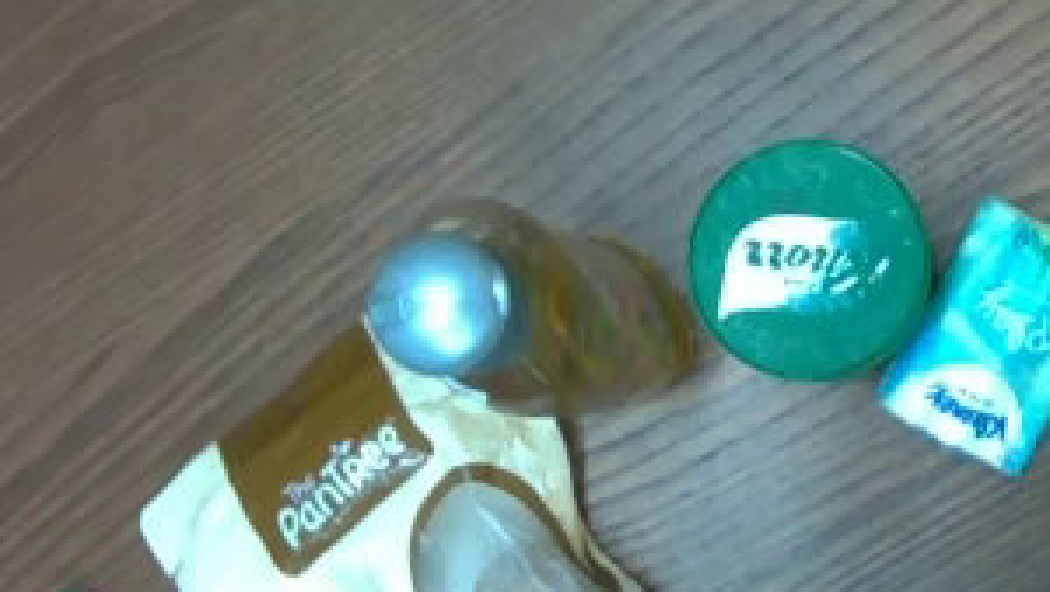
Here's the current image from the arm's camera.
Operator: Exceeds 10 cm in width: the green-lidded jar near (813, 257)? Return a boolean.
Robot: false
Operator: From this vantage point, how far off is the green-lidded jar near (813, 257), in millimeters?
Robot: about 299 mm
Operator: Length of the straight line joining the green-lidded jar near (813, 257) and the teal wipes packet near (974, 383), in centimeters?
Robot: about 8.5 cm
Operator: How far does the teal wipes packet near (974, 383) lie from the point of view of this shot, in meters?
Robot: about 0.352 m
